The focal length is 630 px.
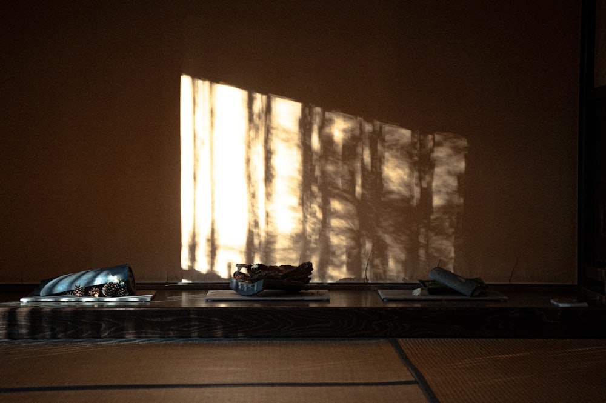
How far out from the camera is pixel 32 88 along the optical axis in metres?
3.76

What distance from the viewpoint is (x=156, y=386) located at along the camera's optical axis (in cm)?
231

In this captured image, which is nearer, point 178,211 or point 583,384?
point 583,384

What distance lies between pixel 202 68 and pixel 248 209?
0.89 metres

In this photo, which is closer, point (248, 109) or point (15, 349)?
point (15, 349)

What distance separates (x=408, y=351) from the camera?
111 inches

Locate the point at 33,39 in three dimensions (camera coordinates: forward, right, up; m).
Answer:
(3.76, -1.60, 0.96)

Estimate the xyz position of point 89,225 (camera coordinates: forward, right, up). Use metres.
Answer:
(3.79, -1.28, -0.15)

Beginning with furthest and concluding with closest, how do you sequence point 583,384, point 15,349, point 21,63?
point 21,63
point 15,349
point 583,384

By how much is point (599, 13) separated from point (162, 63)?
259 centimetres

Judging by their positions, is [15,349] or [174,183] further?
[174,183]

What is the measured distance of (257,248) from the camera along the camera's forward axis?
3.82m

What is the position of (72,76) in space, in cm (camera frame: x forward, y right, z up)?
(377, -137, 75)

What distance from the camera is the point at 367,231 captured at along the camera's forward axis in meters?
3.84

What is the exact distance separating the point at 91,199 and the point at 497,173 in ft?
8.08

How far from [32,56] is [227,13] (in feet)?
3.88

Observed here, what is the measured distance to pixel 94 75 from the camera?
378 centimetres

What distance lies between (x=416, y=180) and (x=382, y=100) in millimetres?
527

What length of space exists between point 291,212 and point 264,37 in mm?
1061

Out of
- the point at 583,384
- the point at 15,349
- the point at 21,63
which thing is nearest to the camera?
the point at 583,384

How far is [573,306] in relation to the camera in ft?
10.2

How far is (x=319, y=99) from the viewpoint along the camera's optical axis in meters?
3.81

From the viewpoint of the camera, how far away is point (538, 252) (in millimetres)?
3887
